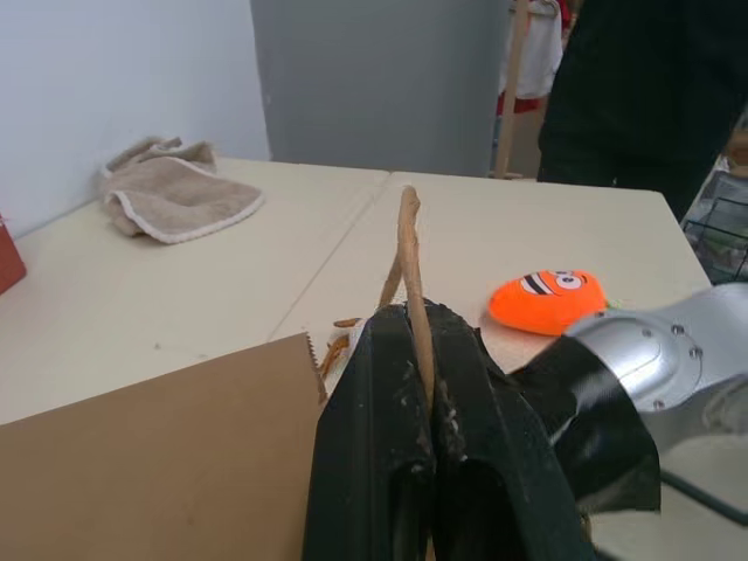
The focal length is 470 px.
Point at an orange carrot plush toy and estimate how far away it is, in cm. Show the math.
Location: (541, 303)
Endpoints: (490, 303), (605, 303)
Size in the image = 605 - 490 = 115 px
True size: about 8.6 cm
Depth = focal length * true size / size in the image = 470 * 8.6 / 115 = 35.1 cm
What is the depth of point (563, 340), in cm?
20.1
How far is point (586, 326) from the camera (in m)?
0.203
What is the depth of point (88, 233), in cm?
57.3
